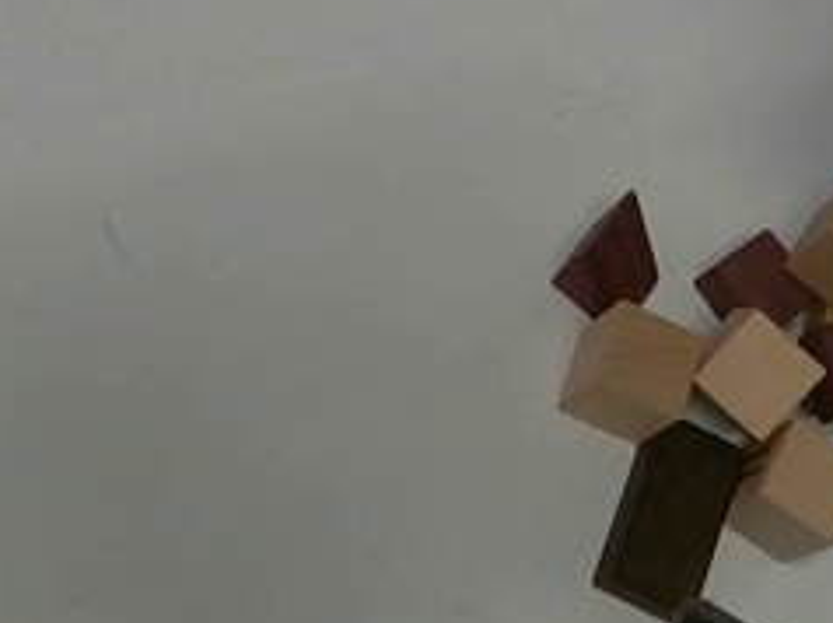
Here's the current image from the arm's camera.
> Jaw opening for the light tan block located at column 754, row 376?
about 1.2 inches
> Can I get the width of the tan cube located at column 638, row 362?
about 1.4 inches
> So how long's the dark brown wood block located at column 684, row 474?
about 2.3 inches
> What is the direct line distance between the dark reddish-brown block located at column 614, row 264 and the light tan block located at column 754, row 376?
about 2.2 inches
> Could you tell me the width of the dark brown wood block located at column 684, row 474?
about 1.2 inches
